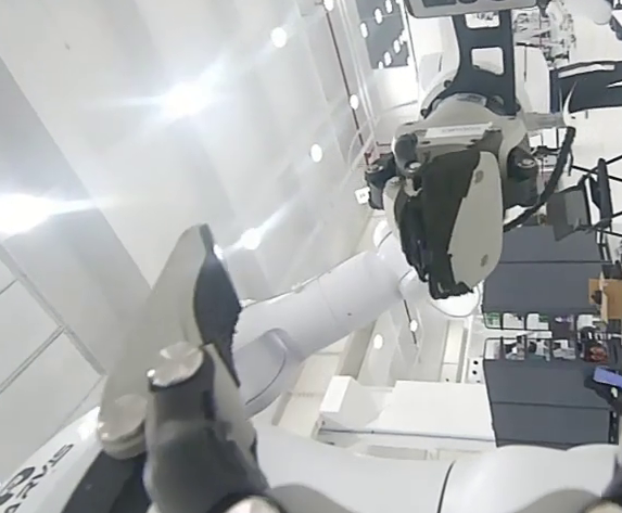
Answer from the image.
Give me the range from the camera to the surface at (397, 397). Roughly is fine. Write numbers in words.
Six hundred twenty-one centimetres
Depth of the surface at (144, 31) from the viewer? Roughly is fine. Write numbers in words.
Five hundred forty-six centimetres
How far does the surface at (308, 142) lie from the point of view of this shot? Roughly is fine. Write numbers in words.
Seven hundred twenty-four centimetres
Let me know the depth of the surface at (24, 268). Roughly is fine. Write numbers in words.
Five hundred eight centimetres
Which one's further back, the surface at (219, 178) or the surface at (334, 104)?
The surface at (334, 104)
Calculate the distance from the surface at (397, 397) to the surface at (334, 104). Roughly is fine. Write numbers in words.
Four hundred forty-three centimetres
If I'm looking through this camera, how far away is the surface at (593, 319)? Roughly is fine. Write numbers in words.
Four hundred thirty-nine centimetres
